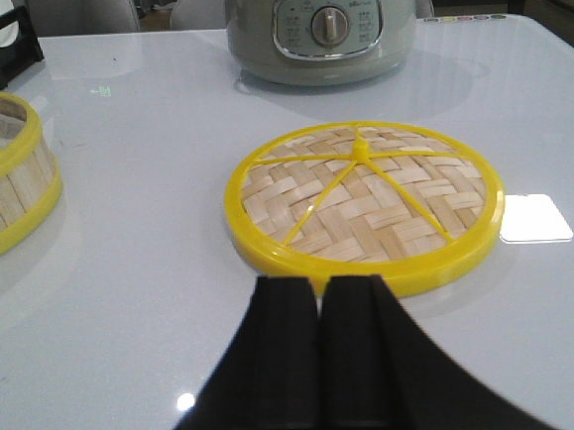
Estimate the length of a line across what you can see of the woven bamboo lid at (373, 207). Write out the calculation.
Physical size ≈ 20.7 cm
Endpoints: (225, 202), (501, 212)
Size in pixels = √((501 − 225)² + (212 − 202)²) = 276 px
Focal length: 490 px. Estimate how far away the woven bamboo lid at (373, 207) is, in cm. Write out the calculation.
Depth = focal length × physical size / size in pixels = 490 × 20.7 / 276 = 36.8 cm
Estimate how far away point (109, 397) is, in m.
0.27
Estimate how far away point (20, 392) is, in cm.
27.4
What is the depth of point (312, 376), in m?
0.08
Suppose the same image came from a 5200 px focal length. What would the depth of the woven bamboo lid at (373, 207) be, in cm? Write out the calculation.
Depth = focal length × physical size / size in pixels = 5200 × 20.7 / 276 = 390.0 cm
